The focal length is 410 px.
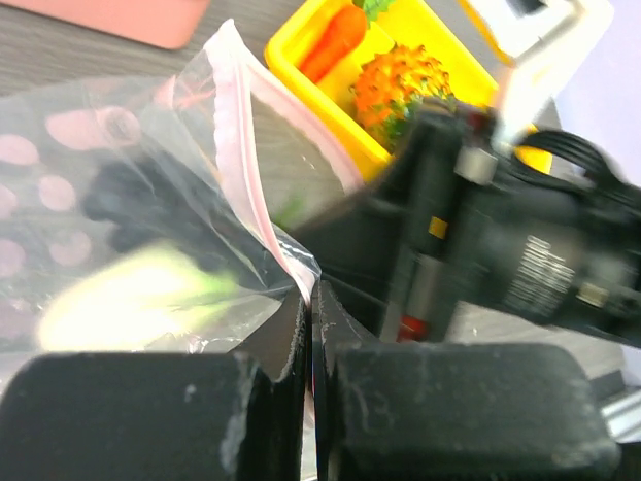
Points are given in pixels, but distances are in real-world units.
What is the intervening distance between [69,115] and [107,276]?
13.8 cm

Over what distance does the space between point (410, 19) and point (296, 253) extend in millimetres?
458

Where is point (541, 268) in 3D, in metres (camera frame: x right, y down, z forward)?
(0.076, 0.010, 0.138)

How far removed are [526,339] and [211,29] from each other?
0.523 m

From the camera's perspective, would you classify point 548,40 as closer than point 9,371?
Yes

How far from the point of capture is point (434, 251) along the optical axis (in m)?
0.144

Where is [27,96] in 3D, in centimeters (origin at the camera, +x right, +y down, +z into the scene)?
(-21.6, -10.6, 29.6)

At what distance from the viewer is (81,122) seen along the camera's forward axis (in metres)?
0.302

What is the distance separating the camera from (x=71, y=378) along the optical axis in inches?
1.26

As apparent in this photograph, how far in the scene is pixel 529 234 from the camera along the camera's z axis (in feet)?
0.453

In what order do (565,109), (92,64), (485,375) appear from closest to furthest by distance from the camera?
1. (485,375)
2. (92,64)
3. (565,109)

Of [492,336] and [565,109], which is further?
[565,109]

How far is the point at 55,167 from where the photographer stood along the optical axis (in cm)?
28.3

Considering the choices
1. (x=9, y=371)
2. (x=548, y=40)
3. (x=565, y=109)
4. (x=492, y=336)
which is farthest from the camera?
(x=565, y=109)

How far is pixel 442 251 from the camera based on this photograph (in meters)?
0.143

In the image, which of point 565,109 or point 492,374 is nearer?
point 492,374

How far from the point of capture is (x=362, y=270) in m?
0.168

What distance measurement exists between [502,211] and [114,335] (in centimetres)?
22.6

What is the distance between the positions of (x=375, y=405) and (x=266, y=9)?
49.0 cm

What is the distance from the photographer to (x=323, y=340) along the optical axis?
3.58 inches

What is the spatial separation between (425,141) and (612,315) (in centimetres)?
9.0

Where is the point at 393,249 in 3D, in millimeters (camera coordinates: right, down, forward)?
(29, 4, 159)

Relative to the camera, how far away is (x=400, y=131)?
38.6cm
